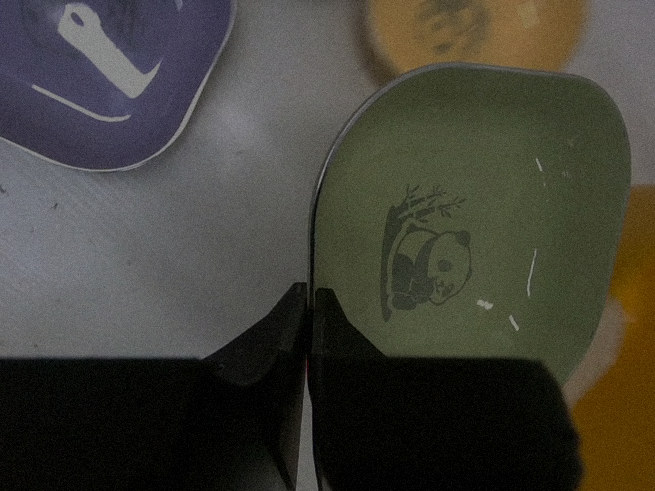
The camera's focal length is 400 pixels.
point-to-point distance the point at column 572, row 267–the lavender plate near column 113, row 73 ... 26 cm
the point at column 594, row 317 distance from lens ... 18 cm
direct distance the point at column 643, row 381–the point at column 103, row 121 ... 47 cm
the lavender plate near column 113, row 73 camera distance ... 22 cm
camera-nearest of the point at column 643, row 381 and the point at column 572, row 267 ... the point at column 572, row 267
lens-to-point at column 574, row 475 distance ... 3 cm
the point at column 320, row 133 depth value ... 27 cm
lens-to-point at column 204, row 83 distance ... 21 cm
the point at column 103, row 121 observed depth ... 22 cm
